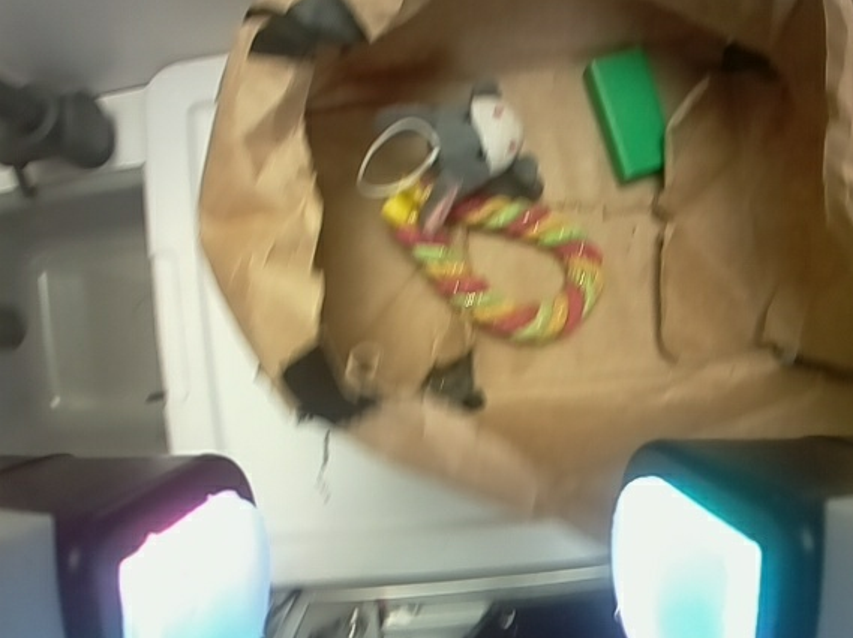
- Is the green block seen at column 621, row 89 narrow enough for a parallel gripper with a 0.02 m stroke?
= no
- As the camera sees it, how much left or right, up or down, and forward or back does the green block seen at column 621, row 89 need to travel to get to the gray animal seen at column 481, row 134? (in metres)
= 0.074 to the left, 0.036 down, 0.033 back
